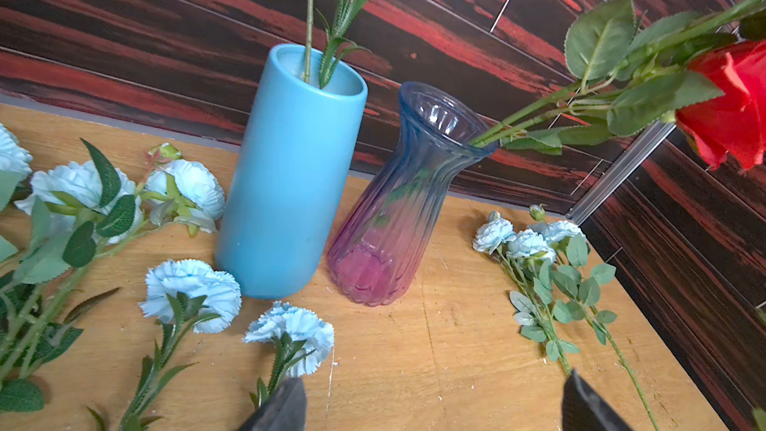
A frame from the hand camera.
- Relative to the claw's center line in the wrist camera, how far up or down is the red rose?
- 6.7 cm up
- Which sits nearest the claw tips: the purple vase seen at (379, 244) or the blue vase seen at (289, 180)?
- the blue vase
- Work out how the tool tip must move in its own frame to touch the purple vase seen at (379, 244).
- 4.6 cm left, then 10.0 cm down, then 22.0 cm forward
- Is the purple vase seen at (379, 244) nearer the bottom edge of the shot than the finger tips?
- no
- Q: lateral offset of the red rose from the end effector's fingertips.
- 16.0 cm right
